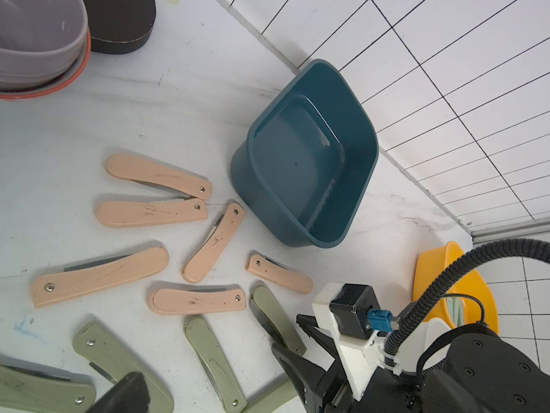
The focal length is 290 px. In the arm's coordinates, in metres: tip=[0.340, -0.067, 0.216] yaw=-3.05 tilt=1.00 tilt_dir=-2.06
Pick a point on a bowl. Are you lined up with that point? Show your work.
Bowl: at (304, 160)
Spot straight below the gripper: (127, 347)
Gap right in the image ≈ 0.208 m
Gap up in the image ≈ 0.232 m
Image right, in the arm's axes = (cos(yaw), sin(yaw)) = (cos(-3.05), sin(-3.05)) = (-0.996, -0.091)
Image up, in the arm's axes = (-sin(yaw), cos(yaw)) = (0.091, -0.996)
Move = gap right * image right + gap up * image up = 0.208 * (-0.996, -0.091) + 0.232 * (0.091, -0.996) = (-0.186, -0.250) m
Goal = tip + move = (0.340, -0.067) + (-0.186, -0.250) = (0.154, -0.317) m
Distance to move = sqrt((-0.186)^2 + (-0.250)^2) = 0.312 m
Lined up (within 0.02 m)? 0.312 >= 0.02, so no
